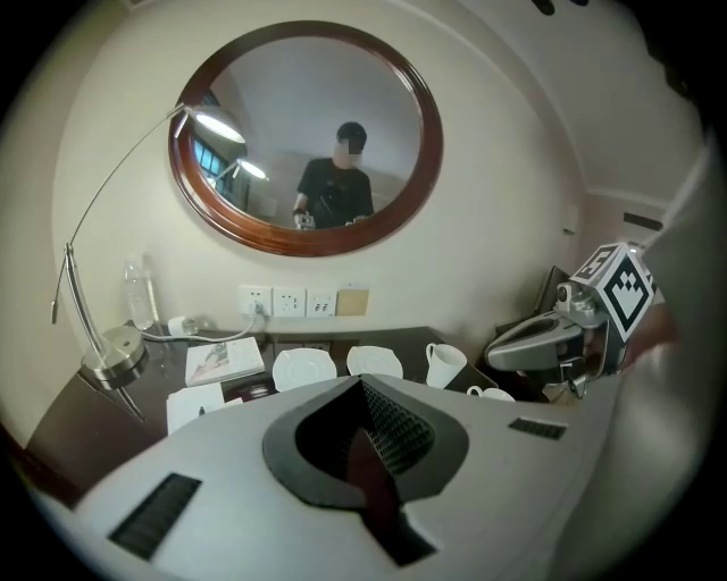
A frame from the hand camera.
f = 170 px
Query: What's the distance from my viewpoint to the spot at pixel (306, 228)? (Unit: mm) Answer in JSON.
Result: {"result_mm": 414}
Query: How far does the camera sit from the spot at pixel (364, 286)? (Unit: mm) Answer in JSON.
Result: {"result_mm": 539}
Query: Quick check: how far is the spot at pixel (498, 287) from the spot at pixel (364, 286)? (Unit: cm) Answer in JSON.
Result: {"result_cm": 81}
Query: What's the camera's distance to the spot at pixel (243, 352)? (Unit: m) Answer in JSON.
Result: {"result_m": 0.35}
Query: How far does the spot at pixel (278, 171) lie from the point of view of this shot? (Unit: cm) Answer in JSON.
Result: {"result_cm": 35}
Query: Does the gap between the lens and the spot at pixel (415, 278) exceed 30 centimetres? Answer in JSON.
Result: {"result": true}
